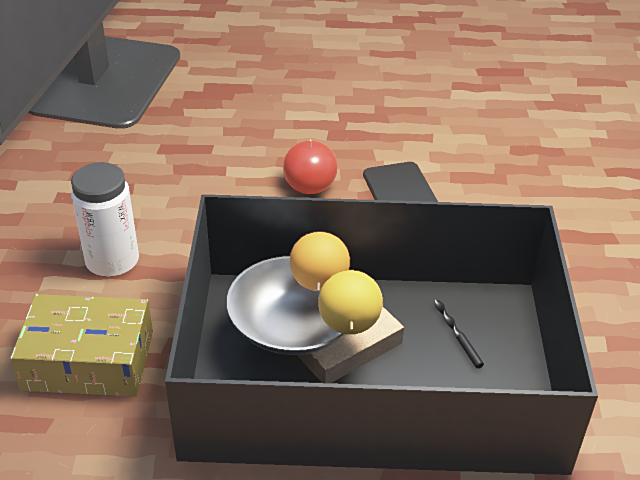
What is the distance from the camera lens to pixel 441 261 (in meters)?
1.071

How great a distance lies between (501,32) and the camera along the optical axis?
152.9 centimetres

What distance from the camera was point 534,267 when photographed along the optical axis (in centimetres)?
107.3

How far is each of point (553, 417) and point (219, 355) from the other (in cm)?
35.6

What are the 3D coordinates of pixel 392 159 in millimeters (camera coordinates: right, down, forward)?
(98, -109, 1271)

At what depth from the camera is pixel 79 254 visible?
3.680ft

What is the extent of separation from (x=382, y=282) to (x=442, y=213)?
120mm

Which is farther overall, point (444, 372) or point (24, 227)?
point (24, 227)

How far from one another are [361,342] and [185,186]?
0.366 metres

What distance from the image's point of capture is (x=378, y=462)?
899 millimetres

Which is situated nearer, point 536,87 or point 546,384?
point 546,384

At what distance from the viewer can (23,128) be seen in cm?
131.0

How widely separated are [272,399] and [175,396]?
0.285ft

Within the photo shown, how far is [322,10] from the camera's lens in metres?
1.574

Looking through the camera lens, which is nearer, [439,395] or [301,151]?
[439,395]

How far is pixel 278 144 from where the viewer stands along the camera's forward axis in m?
1.292

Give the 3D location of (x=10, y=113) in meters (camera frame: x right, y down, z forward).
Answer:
(-0.371, -0.152, 1.129)
